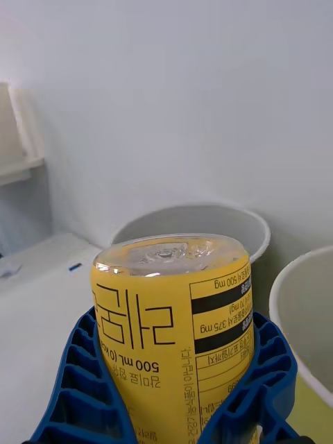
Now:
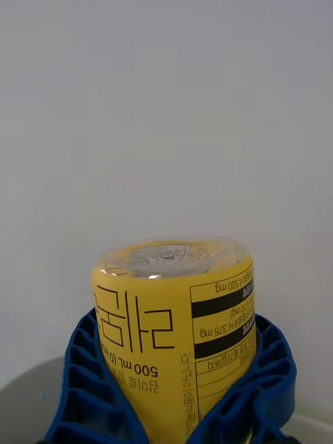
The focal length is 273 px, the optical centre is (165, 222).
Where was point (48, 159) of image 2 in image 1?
[225, 0]
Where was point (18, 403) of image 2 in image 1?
[154, 230]
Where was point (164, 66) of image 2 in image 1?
out of view
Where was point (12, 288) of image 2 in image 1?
[149, 146]
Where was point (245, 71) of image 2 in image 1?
out of view
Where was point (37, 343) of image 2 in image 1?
[160, 199]
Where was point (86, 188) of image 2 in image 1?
[261, 29]
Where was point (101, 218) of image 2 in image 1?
[269, 62]
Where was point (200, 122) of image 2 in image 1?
out of view
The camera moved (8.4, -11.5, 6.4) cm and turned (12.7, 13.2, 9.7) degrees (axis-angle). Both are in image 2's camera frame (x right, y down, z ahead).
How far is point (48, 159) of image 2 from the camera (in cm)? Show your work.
In image 1: (225, 0)
Lens distortion: small
With the camera's turn undone = (225, 0) rotated by (-12.7, -13.2, -9.7) degrees = (130, 87)
Shift in x = 130 − 48 = 82 px
Pixels from centre = 130 − 165 = -35 px
Depth = (focal length × move right − pixels from centre × move ahead) / shift = (273 × 8.4 − (-35) × 6.4) / 82 = (2293.2 − (-224)) / 82 = 2517.2 / 82 = 30.7 cm
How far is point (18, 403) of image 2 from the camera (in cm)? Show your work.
In image 1: (154, 230)
Lens distortion: small
With the camera's turn undone = (154, 230) rotated by (-12.7, -13.2, -9.7) degrees = (95, 301)
Shift in y = 301 − 403 = -102 px
Pixels from centre = 301 − 222 = 79 px
Depth = (focal length × move down − pixels from centre × move ahead) / shift = (273 × (-11.5) − 79 × 6.4) / (-102) = (-3139.5 − 505.6) / (-102) = -3645.1 / (-102) = 35.7 cm
